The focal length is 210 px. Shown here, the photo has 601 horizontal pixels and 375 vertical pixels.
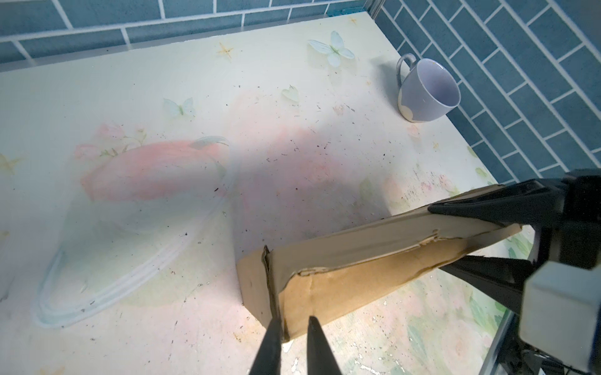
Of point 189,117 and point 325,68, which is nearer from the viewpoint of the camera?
point 189,117

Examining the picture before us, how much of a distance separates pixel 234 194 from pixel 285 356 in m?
0.209

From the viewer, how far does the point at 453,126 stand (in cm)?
55.5

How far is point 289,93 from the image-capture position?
403 mm

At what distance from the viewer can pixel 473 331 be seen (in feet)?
1.211

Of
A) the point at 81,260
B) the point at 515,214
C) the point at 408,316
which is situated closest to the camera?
the point at 515,214

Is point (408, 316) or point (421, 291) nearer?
point (408, 316)

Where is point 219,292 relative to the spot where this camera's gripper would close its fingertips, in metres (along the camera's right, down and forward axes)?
(-0.089, 0.051, 0.168)

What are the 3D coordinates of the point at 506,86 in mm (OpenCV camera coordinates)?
(506, -263, 499)

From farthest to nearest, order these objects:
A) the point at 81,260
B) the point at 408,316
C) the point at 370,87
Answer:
the point at 370,87
the point at 408,316
the point at 81,260

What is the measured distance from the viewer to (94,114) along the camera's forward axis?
0.919 feet

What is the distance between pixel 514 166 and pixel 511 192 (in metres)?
0.574

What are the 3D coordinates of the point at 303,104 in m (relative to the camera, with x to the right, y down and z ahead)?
(0.020, -0.181, 0.406)

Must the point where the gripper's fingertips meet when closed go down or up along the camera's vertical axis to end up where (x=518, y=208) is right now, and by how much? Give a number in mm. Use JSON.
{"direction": "up", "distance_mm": 49}

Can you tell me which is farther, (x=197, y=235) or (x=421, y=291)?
(x=421, y=291)

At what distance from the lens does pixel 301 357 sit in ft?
0.879

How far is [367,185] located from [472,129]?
0.439 metres

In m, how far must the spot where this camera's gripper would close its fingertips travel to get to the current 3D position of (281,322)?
0.004

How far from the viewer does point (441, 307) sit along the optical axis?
0.362 meters

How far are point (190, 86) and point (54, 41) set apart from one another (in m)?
0.180

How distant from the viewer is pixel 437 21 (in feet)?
1.782

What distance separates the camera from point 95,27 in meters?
0.311

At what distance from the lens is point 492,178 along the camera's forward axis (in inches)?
21.09

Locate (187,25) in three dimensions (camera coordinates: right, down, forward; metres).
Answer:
(-0.191, -0.307, 0.385)

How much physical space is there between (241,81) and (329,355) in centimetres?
41.0

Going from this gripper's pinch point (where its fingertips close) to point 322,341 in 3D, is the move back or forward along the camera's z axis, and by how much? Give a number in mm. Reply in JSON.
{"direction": "back", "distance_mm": 17}

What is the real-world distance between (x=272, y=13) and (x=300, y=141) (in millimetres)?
310
